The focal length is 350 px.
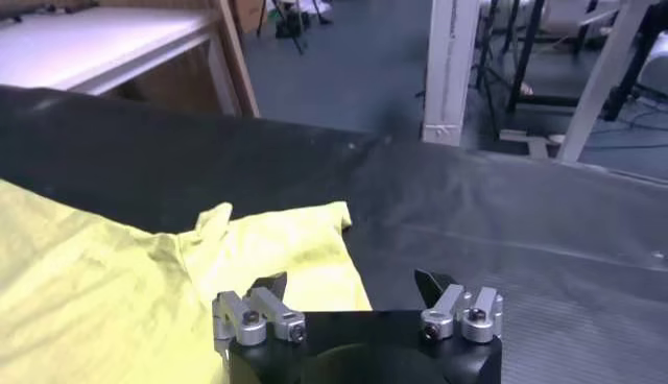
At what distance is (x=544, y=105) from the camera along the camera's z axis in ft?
6.54

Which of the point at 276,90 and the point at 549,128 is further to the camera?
the point at 276,90

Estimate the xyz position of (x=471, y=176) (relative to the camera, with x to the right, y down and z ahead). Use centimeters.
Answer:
(13.9, -2.1, 35.1)

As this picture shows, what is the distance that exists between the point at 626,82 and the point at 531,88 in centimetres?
54.2

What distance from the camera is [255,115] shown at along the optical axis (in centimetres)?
118.7

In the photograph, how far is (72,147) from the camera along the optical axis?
1.506ft

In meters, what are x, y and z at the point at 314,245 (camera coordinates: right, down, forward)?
(-0.018, 0.041, 0.294)

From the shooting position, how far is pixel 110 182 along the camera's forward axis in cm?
39.3

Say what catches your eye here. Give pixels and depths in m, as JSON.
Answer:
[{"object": "sleeve", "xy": [281, 245], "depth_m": 0.299}]

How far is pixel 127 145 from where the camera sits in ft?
1.48

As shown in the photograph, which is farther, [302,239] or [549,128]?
[549,128]

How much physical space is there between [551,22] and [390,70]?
1473 millimetres

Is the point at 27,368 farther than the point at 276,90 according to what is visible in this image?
No

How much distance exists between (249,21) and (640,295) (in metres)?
3.92

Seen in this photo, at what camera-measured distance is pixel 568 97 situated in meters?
1.96

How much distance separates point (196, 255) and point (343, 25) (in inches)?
147.15

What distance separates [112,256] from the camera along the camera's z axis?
305 millimetres

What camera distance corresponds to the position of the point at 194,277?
281mm
